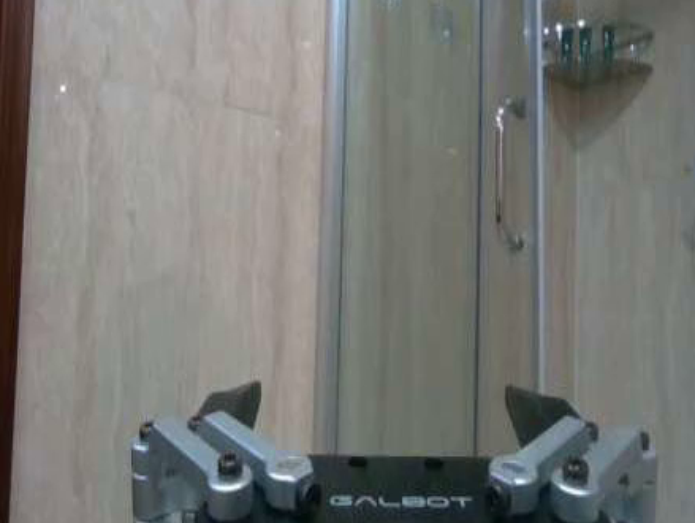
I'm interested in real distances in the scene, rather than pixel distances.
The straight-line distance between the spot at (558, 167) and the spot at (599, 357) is 40 cm.
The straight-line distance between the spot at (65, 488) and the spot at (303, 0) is 75 cm.
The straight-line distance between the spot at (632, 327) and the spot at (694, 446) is 24 cm.
